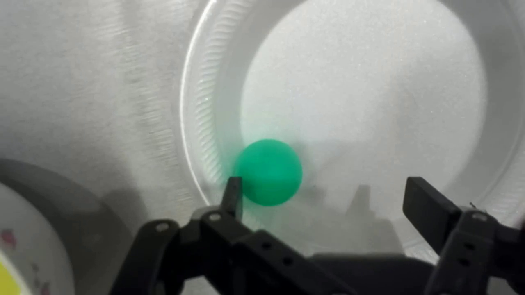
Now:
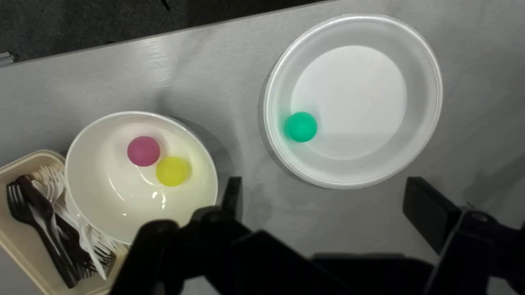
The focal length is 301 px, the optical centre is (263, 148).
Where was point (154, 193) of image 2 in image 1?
out of view
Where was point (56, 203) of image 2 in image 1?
out of view
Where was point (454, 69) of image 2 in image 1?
out of view
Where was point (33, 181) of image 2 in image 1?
out of view
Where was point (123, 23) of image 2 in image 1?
hidden
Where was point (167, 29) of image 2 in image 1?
hidden
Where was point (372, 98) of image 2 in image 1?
[409, 99]
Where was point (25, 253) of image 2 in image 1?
out of view
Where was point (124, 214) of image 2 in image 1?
out of view
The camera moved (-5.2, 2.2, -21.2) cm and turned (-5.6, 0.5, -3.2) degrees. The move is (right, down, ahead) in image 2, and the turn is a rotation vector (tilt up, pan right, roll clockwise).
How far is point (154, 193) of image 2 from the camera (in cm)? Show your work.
Match in image 1: out of view, so can't triangulate
Estimated depth ~ 42.5 cm
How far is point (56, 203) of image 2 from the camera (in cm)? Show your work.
Match in image 1: out of view, so can't triangulate
Estimated depth ~ 44.1 cm
